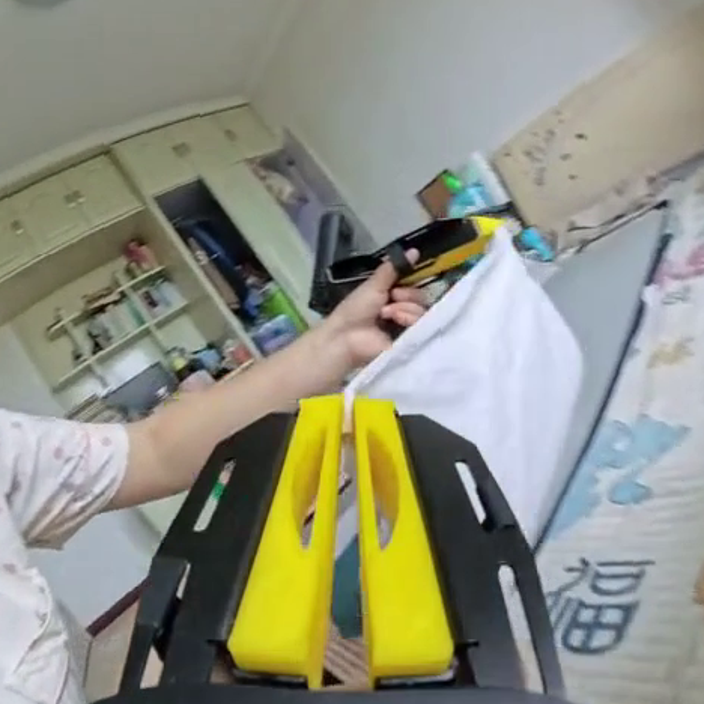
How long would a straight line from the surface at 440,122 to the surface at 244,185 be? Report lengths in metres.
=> The distance is about 2.183m.
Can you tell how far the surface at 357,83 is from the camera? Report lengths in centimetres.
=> Approximately 379.7cm.
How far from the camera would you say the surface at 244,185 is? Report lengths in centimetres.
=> The camera is 447.8cm from the surface at 244,185.
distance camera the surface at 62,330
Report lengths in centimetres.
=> That's 391.6cm.
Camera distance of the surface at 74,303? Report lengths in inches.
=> It's about 160.1in away.
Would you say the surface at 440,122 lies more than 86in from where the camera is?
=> Yes
